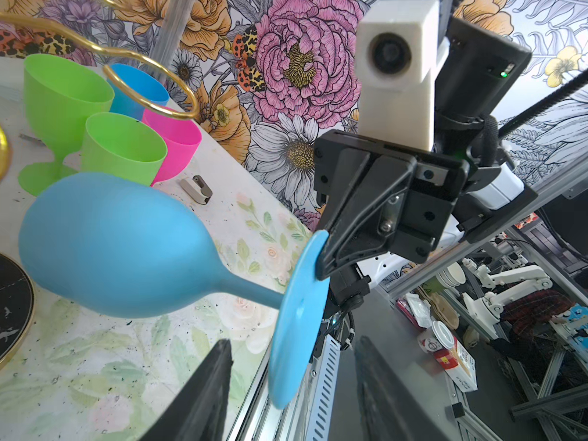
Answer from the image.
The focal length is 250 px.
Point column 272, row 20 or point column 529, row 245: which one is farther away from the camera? Point column 529, row 245
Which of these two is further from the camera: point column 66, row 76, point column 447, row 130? Point column 66, row 76
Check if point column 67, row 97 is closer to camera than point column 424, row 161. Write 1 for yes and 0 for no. 0
